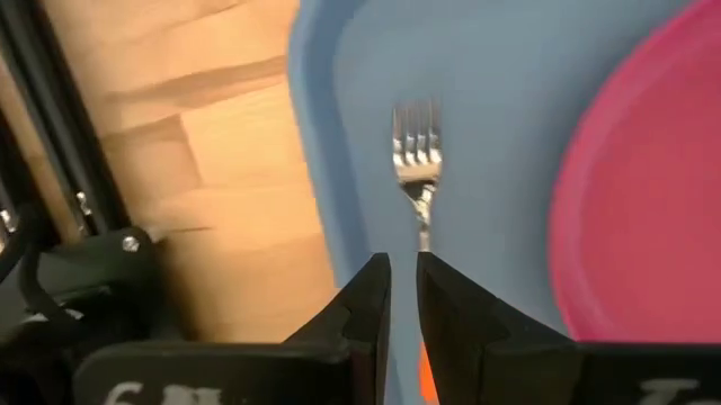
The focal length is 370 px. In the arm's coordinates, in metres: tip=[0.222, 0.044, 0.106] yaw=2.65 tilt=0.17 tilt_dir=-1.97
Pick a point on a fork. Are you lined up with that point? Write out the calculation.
Fork: at (417, 116)
Spot straight below the gripper: (383, 203)
Gap right in the picture ~ 0.020 m
Gap up in the picture ~ 0.053 m
Picture right, in the arm's axes = (cos(yaw), sin(yaw)) = (cos(2.65), sin(2.65)) = (-0.882, 0.472)
Picture up, in the arm's axes = (-sin(yaw), cos(yaw)) = (-0.472, -0.882)
Move = gap right * picture right + gap up * picture up = 0.020 * (-0.882, 0.472) + 0.053 * (-0.472, -0.882) = (-0.043, -0.037) m
Goal = tip + move = (0.222, 0.044) + (-0.043, -0.037) = (0.179, 0.007) m
Length of the move = sqrt((-0.043)**2 + (-0.037)**2) = 0.057 m
Lined up (within 0.02 m)? 0.057 >= 0.02, so no
